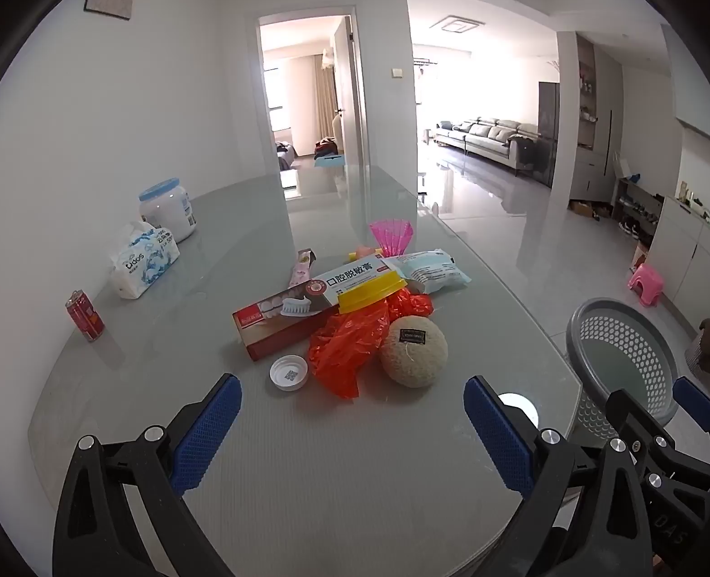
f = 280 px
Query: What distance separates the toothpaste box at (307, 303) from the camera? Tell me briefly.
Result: Its depth is about 0.317 m.
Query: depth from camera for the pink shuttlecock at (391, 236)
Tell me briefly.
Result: About 0.394 m from the camera.
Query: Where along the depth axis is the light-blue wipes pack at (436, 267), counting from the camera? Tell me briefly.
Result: The camera is 0.357 m from the light-blue wipes pack at (436, 267).
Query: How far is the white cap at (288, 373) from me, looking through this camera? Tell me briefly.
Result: It's about 0.282 m away.
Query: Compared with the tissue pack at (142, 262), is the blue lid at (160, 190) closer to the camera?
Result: Nope.
